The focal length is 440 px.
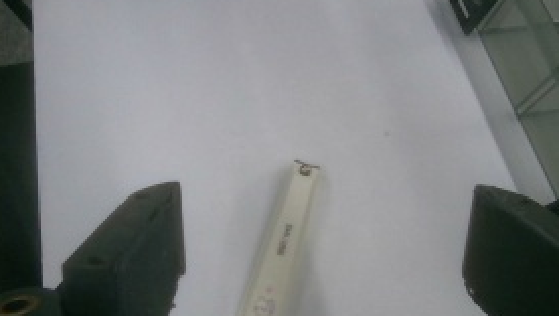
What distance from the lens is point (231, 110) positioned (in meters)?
0.193

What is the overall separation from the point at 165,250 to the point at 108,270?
2.3 centimetres

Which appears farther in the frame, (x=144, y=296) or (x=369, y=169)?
(x=369, y=169)

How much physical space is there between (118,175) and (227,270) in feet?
0.191

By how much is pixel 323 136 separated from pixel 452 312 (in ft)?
0.286

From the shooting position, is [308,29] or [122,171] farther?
[308,29]

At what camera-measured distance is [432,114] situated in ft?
0.659

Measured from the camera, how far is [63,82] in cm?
19.1

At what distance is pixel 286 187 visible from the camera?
16.6cm

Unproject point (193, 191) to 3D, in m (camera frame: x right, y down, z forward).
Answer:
(-0.034, 0.014, 0.176)

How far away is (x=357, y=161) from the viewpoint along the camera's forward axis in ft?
0.615

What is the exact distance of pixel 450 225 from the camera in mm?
179

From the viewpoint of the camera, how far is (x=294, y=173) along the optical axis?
16.6 cm

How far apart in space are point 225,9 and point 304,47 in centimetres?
4.3

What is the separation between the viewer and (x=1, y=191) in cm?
25.3

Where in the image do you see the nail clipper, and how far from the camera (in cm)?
[280, 258], 15.5 cm

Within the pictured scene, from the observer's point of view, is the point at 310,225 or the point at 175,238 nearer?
the point at 175,238

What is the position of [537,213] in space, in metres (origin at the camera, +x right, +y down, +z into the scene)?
(0.050, 0.011, 0.083)
